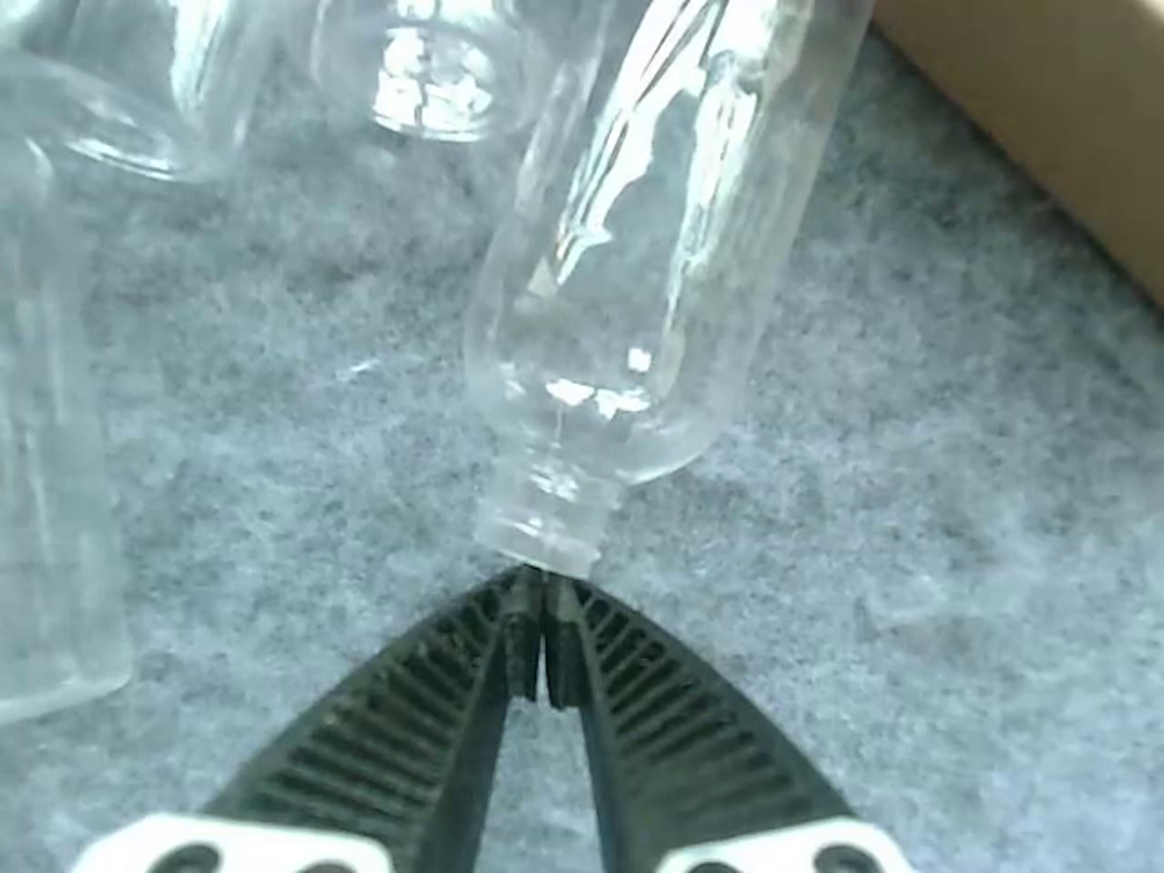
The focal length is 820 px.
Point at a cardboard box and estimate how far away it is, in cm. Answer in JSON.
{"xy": [1061, 77], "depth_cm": 12.8}
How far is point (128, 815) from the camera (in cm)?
13.3
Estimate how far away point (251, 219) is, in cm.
14.8
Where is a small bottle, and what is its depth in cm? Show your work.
Location: (624, 291)
Edges: (512, 218), (768, 305)
Size in the image = sqrt((768 - 512)**2 + (305 - 218)**2) = 270 px
True size ~ 4.9 cm
Depth = focal length * true size / size in the image = 820 * 4.9 / 270 = 14.9 cm
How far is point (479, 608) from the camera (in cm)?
13.0
